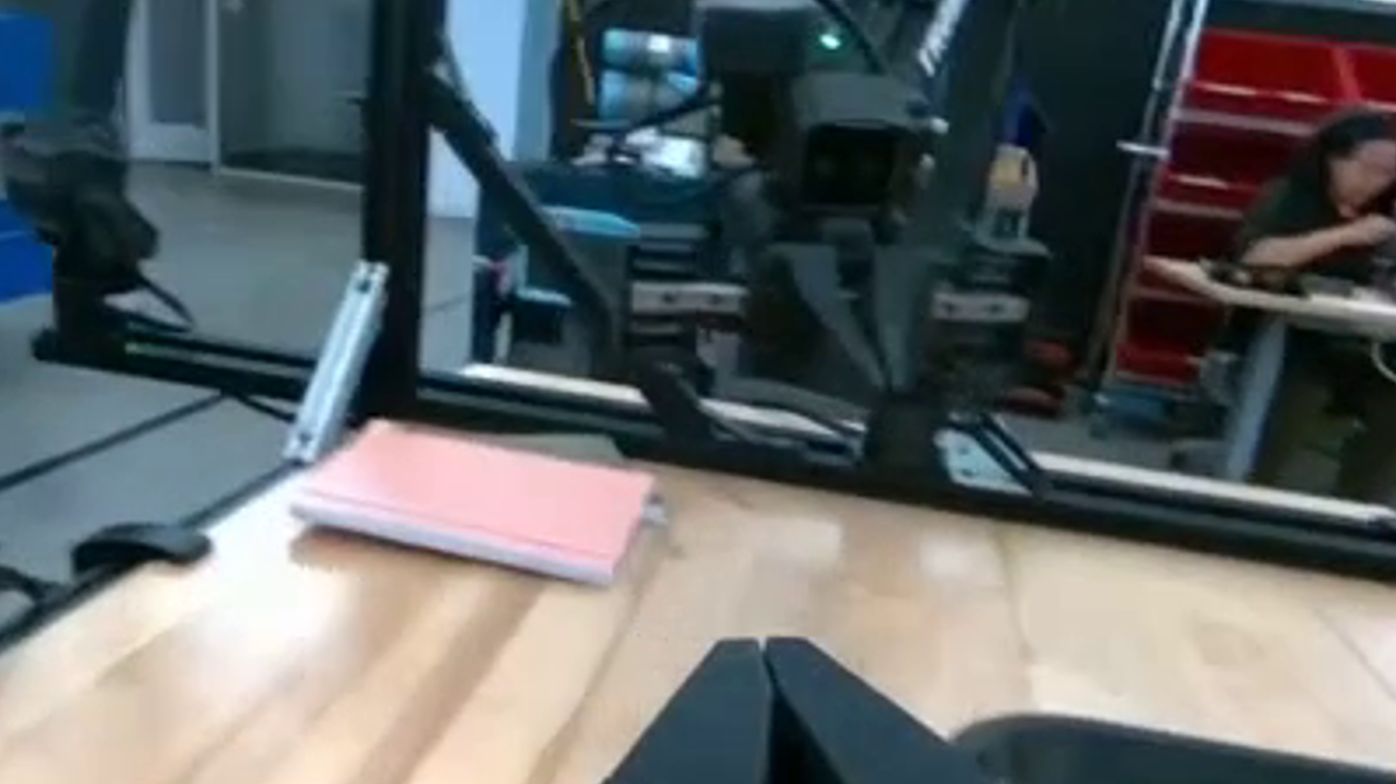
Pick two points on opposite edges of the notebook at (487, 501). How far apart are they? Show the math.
Physical size: about 17.9 cm
Edge pixels: (320, 468), (636, 531)
Size in pixels = sqrt((636 - 320)^2 + (531 - 468)^2) = 322 px
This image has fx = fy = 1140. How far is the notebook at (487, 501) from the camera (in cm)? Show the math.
Depth = focal length * physical size / size in pixels = 1140 * 17.9 / 322 = 63.4 cm
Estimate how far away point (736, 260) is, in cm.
46.9
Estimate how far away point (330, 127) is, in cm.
455.3
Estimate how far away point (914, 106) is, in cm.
45.6
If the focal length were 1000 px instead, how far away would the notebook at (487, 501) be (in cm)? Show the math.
Depth = focal length * physical size / size in pixels = 1000 * 17.9 / 322 = 55.6 cm
